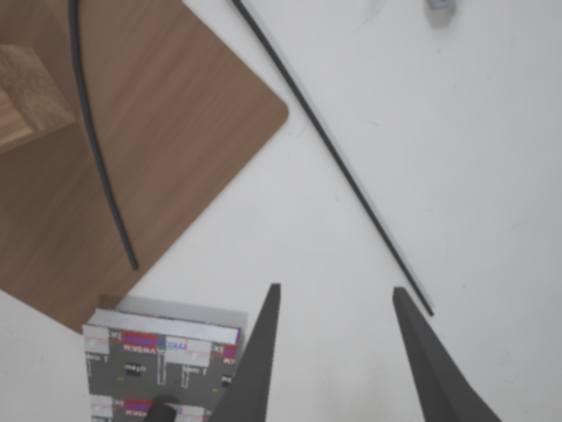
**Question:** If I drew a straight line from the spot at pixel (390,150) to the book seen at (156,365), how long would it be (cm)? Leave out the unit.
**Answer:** 25.9

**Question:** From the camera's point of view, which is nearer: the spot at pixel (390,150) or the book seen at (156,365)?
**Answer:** spot at pixel (390,150)

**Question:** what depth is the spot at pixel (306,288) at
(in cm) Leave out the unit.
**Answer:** 27.5

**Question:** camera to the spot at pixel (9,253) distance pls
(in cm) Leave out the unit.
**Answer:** 27.0

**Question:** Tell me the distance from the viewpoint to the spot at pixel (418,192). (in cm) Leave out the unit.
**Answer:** 23.5

